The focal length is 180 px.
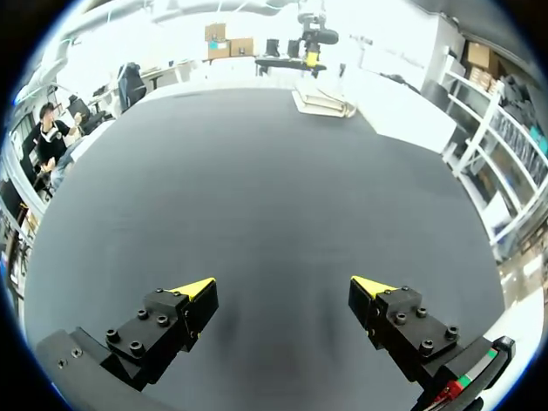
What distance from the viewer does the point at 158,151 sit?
1.099 feet

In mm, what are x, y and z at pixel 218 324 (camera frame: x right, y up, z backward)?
(-59, -122, -156)

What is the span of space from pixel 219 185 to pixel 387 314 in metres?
0.266

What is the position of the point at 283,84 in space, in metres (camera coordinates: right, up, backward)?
(0.036, 0.531, -0.682)

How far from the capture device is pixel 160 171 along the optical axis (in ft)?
0.962

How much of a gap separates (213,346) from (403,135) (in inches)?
25.47

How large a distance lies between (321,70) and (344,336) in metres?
1.984

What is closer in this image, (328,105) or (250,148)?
(250,148)

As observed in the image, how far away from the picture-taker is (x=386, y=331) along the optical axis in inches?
2.16

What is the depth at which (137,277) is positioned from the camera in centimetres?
17.4

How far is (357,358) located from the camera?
5.23 inches

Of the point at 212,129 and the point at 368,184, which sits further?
the point at 212,129

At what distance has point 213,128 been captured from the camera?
39.1cm

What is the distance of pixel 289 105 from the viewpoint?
0.499 m

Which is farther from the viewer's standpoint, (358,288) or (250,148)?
(250,148)

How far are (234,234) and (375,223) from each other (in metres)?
0.203

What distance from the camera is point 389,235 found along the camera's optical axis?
234 mm

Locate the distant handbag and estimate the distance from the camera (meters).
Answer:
[324,99], 0.460 meters
